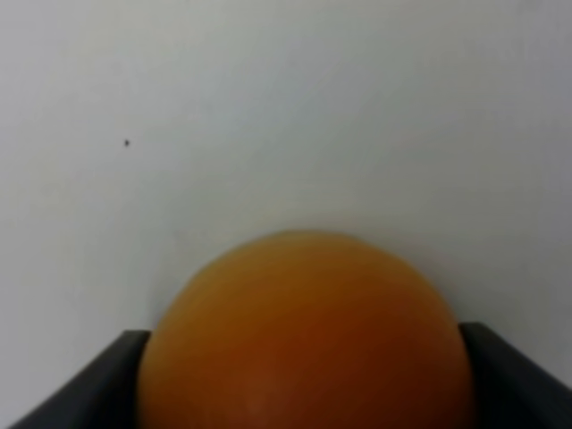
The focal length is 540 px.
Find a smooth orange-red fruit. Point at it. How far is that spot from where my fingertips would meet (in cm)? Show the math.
Where the fingertips would meet: pixel (306, 356), depth ≈ 12.0 cm
Smooth orange-red fruit: pixel (307, 330), depth ≈ 8.6 cm
Forward = object depth - fingertip depth = 8.6 - 12.0 = -3.4 cm
Right of the fingertips ≈ -0.1 cm
Down from the fingertips ≈ -1.3 cm
Straight-line distance = √(forward² + right² + down²) = √((-3.4)² + (-0.1)² + (-1.3)²) = 3.6 cm
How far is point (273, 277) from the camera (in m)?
0.093
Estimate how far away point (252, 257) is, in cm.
10.1
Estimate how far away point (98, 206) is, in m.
0.122
